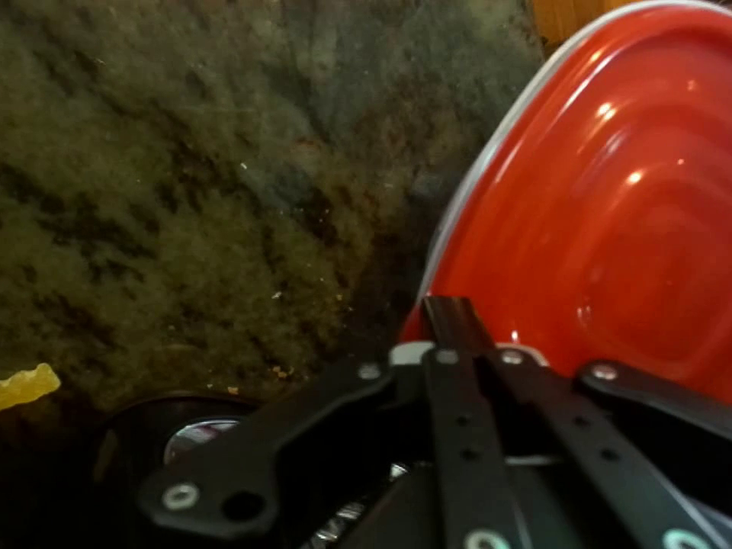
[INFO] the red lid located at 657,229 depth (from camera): 18.6 centimetres
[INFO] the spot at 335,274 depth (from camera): 24.9 centimetres
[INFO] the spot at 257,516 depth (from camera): 8.5 centimetres
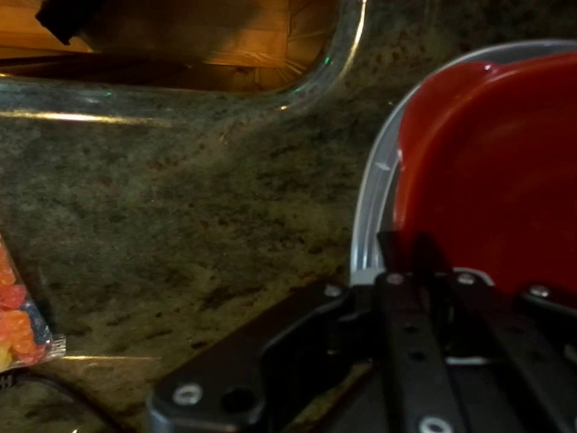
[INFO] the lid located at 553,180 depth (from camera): 15.6 centimetres
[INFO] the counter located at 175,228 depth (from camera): 26.5 centimetres
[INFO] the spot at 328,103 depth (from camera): 24.4 centimetres
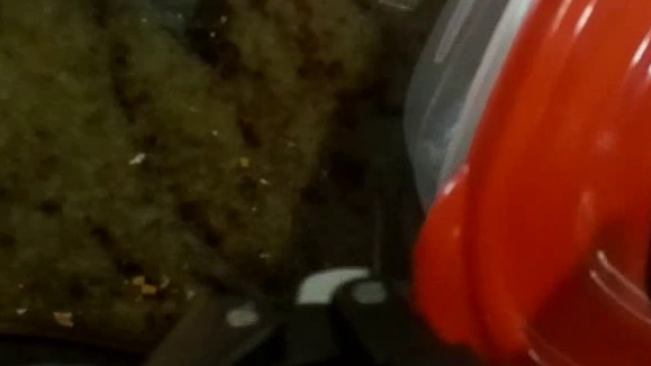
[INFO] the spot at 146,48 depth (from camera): 21.0 centimetres
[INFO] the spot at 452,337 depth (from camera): 15.0 centimetres
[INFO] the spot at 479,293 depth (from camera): 14.8 centimetres
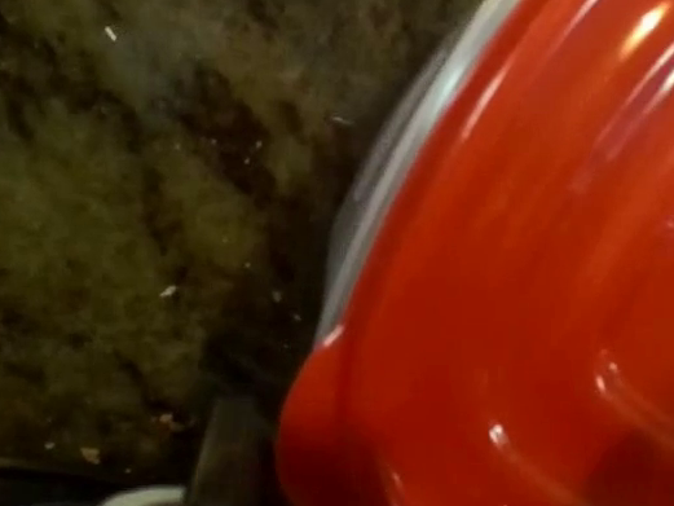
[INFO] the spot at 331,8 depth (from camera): 23.3 centimetres
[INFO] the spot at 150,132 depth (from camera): 22.5 centimetres
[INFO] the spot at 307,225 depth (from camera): 24.5 centimetres
